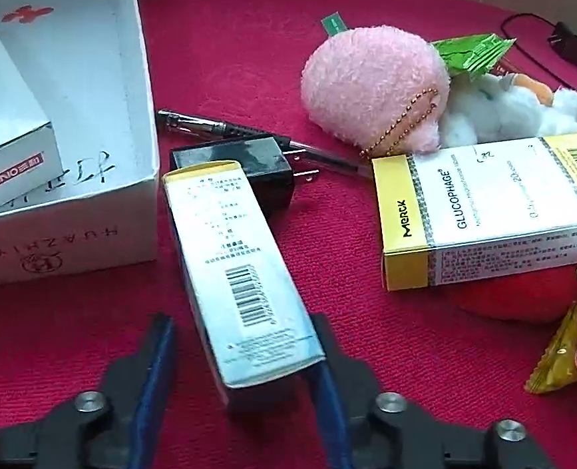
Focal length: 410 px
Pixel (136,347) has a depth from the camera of 0.121 m.
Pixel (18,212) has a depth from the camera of 0.093 m.
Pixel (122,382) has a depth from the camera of 0.084 m.
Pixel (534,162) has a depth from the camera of 0.146 m.
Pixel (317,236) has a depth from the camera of 0.163 m.
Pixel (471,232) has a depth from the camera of 0.129 m.
